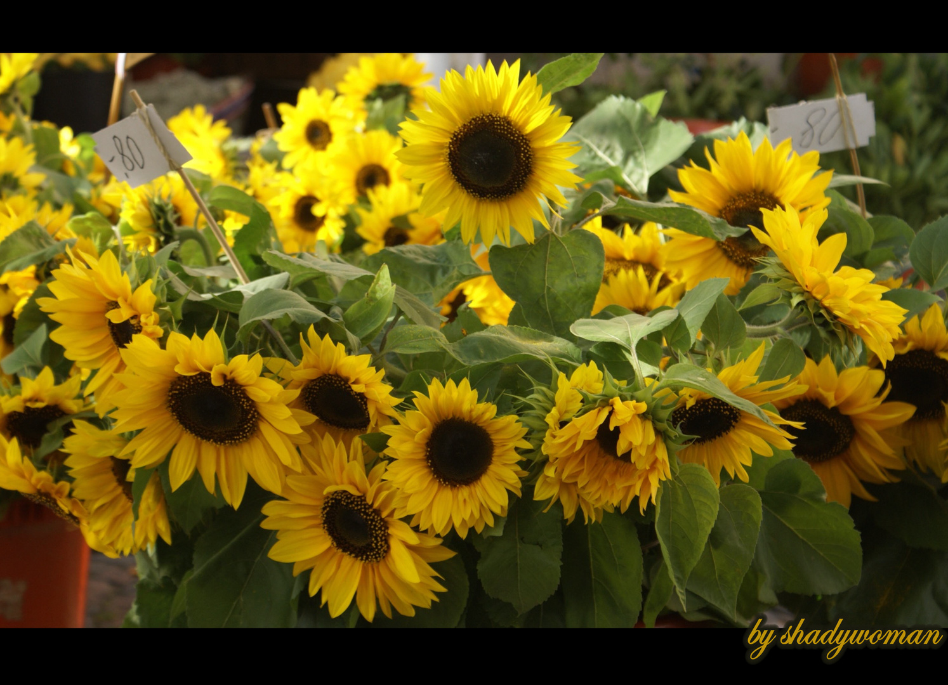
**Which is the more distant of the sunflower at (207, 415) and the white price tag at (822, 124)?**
The white price tag

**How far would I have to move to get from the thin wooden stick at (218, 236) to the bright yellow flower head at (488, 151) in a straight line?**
Roughly 235 millimeters

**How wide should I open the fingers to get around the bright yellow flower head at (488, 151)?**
Roughly 133 millimeters

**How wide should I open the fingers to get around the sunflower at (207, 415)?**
Roughly 138 millimeters

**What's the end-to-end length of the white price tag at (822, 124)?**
Roughly 97 millimeters

